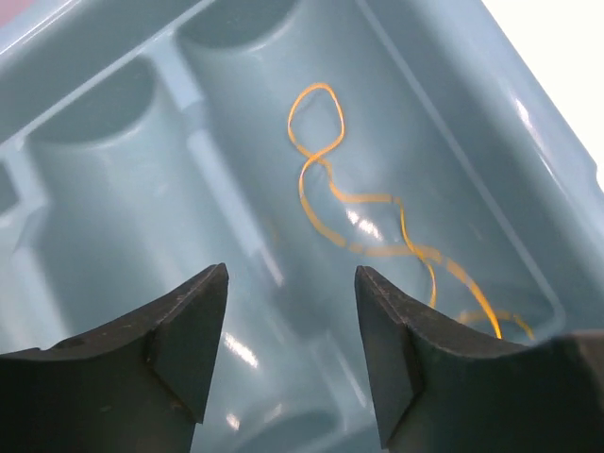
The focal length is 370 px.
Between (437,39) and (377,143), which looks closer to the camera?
(437,39)

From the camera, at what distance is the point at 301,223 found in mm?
234

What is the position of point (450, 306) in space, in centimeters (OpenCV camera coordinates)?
(8.6, 4.4, 21.6)

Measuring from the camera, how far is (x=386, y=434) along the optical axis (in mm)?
96

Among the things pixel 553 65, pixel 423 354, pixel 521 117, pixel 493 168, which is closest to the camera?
pixel 423 354

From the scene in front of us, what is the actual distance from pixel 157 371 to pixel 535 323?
180 mm

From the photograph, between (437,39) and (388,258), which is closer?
(437,39)

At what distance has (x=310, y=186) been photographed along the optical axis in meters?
0.239

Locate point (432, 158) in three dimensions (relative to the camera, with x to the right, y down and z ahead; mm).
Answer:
(73, -42, 209)

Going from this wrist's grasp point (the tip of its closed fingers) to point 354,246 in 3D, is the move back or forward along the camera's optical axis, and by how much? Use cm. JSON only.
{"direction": "forward", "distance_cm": 8.3}

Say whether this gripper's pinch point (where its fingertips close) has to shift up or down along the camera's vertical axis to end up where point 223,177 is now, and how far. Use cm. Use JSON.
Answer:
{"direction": "up", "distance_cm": 4.4}

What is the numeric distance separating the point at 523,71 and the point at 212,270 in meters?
0.145

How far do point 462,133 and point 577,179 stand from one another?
0.174 feet

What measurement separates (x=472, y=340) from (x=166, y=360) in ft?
0.220

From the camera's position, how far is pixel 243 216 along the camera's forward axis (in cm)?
18.3

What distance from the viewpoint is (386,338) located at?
3.69 inches

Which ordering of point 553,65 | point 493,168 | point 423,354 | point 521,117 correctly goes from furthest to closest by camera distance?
point 553,65 → point 493,168 → point 521,117 → point 423,354

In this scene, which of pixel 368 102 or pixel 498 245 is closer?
pixel 498 245

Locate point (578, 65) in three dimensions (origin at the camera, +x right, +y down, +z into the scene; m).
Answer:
(0.166, -0.101, 0.223)

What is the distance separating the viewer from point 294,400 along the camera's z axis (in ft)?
0.744

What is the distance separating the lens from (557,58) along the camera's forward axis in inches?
8.85

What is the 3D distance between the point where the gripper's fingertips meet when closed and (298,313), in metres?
0.044

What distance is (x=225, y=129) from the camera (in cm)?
21.5

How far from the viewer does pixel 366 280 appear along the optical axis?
124 millimetres

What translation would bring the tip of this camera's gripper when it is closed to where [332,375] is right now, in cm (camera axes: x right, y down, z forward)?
(2.1, 6.0, 4.5)

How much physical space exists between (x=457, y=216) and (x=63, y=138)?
25.6 centimetres

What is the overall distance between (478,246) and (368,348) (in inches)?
4.65
